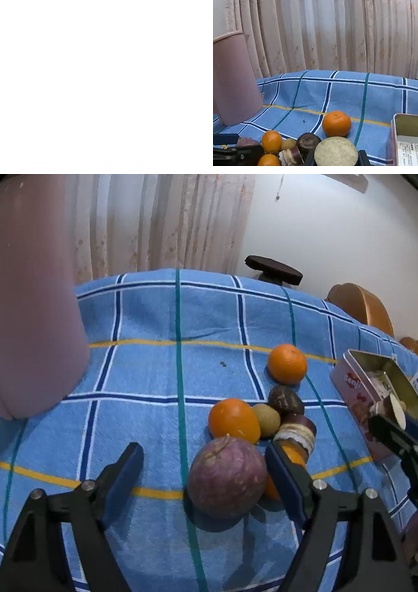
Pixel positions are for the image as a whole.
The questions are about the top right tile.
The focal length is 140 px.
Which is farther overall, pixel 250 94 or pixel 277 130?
pixel 250 94

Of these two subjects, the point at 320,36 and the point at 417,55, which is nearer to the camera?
the point at 320,36

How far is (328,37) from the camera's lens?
113.5 centimetres

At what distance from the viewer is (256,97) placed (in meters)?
0.348

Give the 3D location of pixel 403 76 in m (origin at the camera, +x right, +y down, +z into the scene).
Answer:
(1.290, -0.160, 1.830)

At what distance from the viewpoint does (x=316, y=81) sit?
32.4 centimetres

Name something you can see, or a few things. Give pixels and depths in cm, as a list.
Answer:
- curtain (323,17): 107.7 cm

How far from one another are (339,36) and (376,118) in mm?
1064

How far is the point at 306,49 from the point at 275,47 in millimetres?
254

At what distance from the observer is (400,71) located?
1769mm

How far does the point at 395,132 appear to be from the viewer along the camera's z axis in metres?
0.142

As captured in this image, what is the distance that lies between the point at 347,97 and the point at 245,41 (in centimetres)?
28.8

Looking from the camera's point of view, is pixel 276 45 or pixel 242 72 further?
pixel 276 45

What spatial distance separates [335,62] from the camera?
3.960 ft

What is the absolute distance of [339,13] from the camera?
1.116 metres

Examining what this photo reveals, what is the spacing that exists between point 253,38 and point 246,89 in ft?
2.056

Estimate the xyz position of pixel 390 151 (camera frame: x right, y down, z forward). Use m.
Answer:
(0.092, 0.082, 0.141)

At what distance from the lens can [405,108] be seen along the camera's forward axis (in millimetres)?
215
